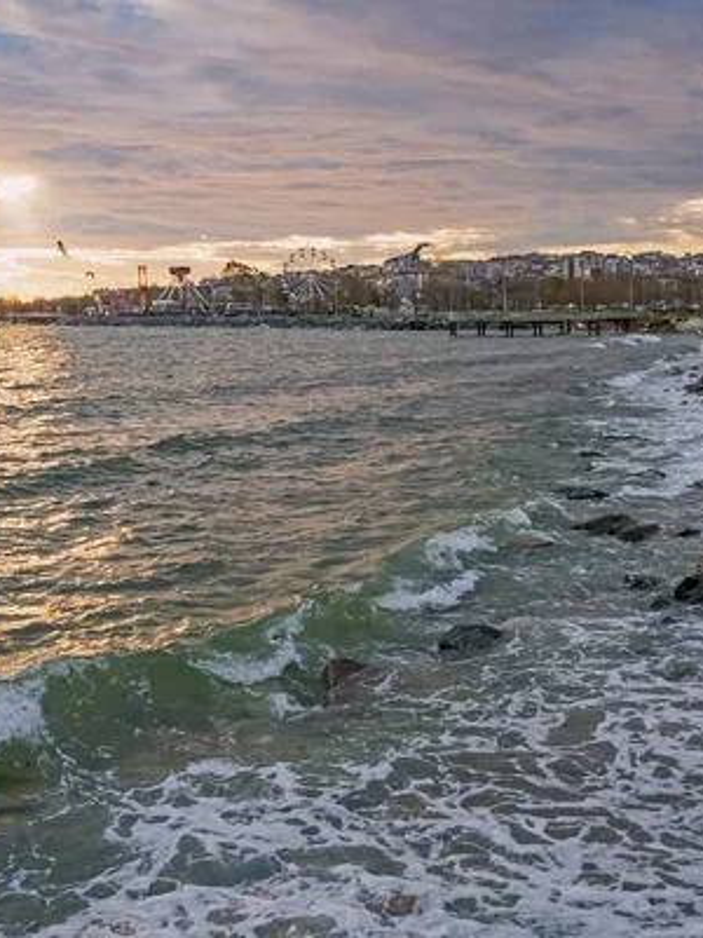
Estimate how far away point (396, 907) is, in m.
6.016
